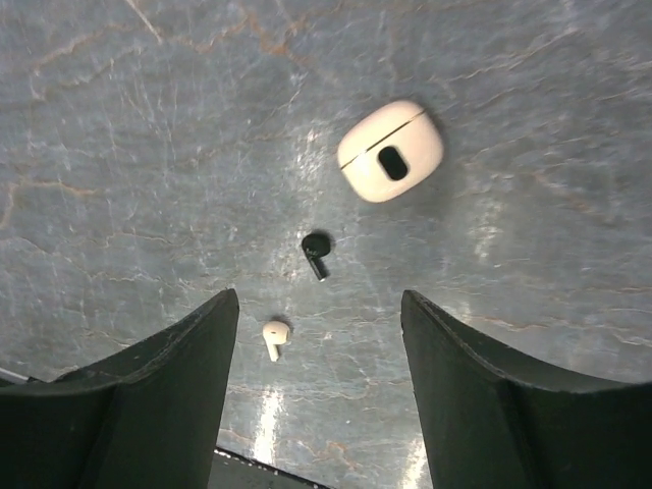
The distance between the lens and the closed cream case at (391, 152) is 207 mm.
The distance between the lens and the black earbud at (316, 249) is 247 mm.
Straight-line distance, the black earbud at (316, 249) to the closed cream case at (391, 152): 76 mm.
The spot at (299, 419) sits 291 mm from the camera.
